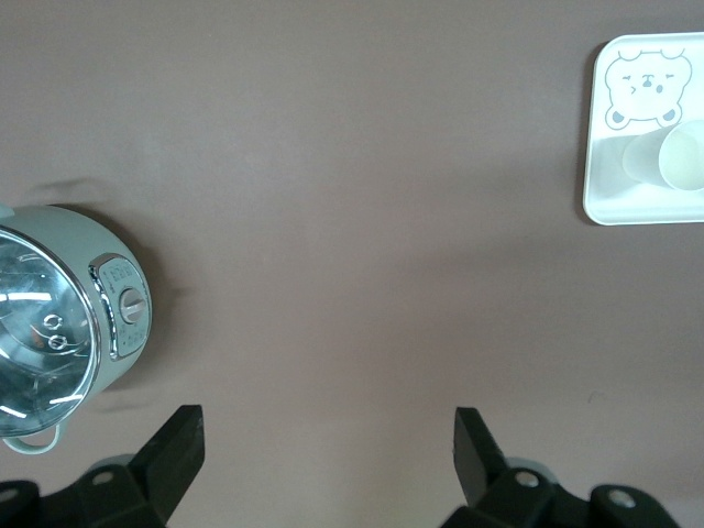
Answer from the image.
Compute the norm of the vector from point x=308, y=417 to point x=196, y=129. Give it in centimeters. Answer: Roughly 42 cm.
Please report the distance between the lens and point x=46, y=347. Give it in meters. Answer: Roughly 0.51 m.
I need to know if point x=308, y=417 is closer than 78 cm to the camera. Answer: Yes.
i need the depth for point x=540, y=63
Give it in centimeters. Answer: Roughly 51 cm.
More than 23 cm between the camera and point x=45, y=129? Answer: Yes.
